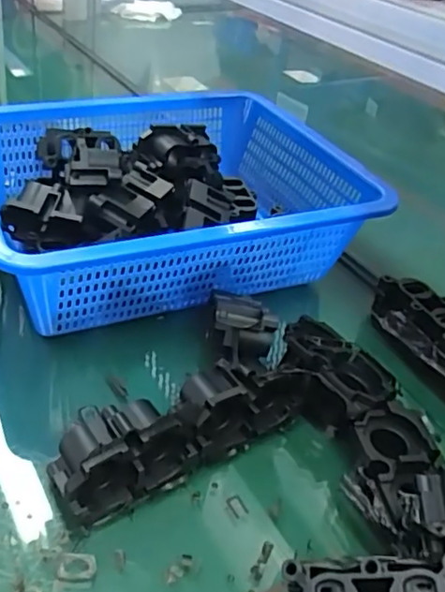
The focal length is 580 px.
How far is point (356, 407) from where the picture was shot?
46.8cm

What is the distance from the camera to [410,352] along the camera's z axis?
1.893 ft

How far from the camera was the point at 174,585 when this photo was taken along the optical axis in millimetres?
382

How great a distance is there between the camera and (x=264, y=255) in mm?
562

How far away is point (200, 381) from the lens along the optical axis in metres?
0.468

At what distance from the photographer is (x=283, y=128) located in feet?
2.352

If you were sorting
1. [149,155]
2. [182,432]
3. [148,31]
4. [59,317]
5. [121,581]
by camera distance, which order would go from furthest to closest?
[148,31], [149,155], [59,317], [182,432], [121,581]

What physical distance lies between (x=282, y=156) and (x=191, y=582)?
19.63 inches

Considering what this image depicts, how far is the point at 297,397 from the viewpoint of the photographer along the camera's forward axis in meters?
0.501

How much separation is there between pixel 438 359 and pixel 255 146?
363mm

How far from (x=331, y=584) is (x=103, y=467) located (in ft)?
0.536

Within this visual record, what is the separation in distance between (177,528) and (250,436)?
3.67 inches

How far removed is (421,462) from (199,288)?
0.797ft

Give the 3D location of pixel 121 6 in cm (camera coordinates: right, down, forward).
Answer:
(-27.9, -80.2, 153.6)

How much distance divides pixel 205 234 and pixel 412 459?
0.737ft

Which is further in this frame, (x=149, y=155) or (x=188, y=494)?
(x=149, y=155)

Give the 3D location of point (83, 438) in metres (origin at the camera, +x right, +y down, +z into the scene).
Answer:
(-0.098, 0.100, 0.407)

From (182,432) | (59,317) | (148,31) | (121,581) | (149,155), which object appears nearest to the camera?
(121,581)

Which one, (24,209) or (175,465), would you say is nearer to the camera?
(175,465)

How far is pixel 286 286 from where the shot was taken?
0.636m

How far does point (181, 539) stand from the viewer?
40.8 centimetres

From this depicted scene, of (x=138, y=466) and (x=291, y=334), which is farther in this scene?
(x=291, y=334)

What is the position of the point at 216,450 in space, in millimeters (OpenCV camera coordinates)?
(-6, 117, 456)
